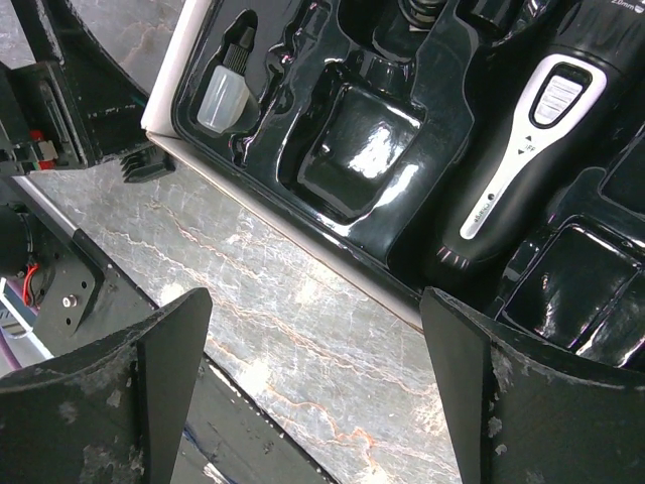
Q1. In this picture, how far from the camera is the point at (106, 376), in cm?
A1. Approx. 7.7 centimeters.

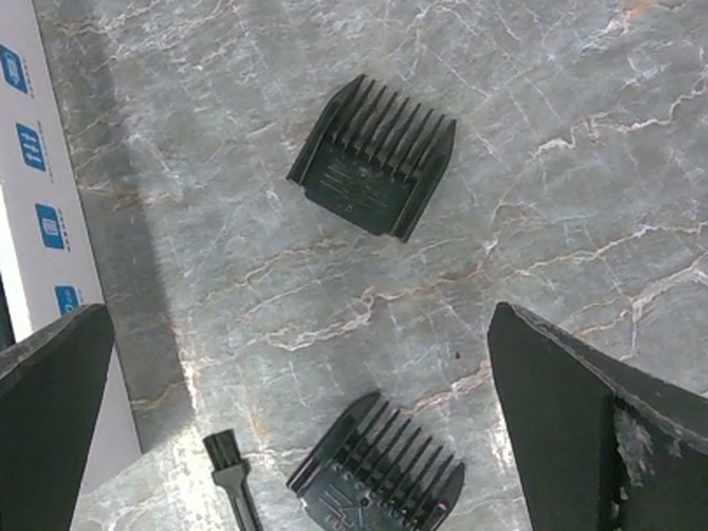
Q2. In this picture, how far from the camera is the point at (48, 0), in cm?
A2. Approx. 26.5 centimeters.

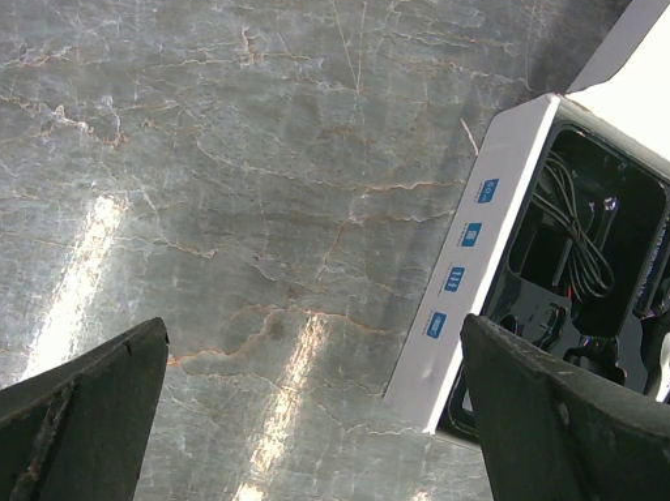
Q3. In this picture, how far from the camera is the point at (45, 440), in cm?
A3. Approx. 8.0 centimeters.

